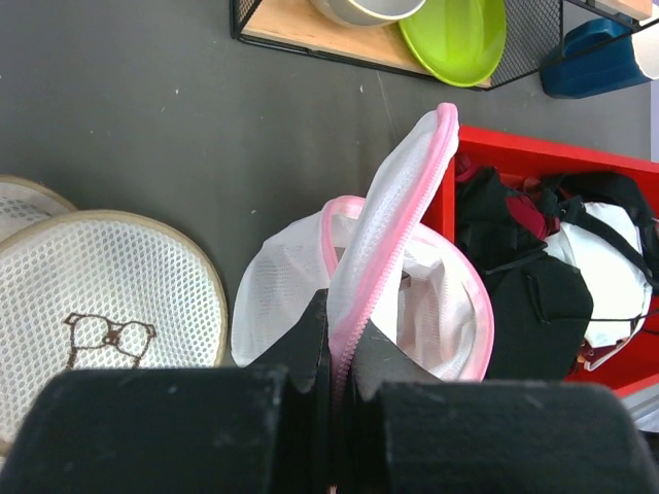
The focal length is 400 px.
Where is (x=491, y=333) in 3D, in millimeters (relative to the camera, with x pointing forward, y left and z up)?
(297, -116, -64)

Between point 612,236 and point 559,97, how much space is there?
0.721 feet

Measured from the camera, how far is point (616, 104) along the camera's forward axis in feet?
2.02

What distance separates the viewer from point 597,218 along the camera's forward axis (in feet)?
1.40

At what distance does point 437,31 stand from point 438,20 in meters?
0.01

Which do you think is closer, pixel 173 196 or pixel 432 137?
pixel 432 137

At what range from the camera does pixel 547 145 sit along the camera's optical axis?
40.3 centimetres

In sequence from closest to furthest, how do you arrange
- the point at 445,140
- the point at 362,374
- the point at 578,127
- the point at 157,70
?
1. the point at 362,374
2. the point at 445,140
3. the point at 157,70
4. the point at 578,127

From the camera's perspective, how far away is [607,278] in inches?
16.08

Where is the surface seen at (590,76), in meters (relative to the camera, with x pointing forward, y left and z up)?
(0.465, -0.299, 0.200)

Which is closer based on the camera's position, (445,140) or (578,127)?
(445,140)

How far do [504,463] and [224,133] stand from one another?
325 millimetres

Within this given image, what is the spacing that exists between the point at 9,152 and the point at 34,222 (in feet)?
0.18

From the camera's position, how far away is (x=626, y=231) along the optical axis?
0.44m

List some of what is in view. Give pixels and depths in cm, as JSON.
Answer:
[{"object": "green plate", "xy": [454, 39], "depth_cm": 41.6}, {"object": "bag", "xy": [423, 308], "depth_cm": 30.8}, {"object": "blue cup", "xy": [591, 62], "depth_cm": 45.5}]

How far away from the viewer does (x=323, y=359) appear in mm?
84

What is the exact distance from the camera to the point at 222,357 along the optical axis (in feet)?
1.05

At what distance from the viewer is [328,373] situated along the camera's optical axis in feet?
0.26
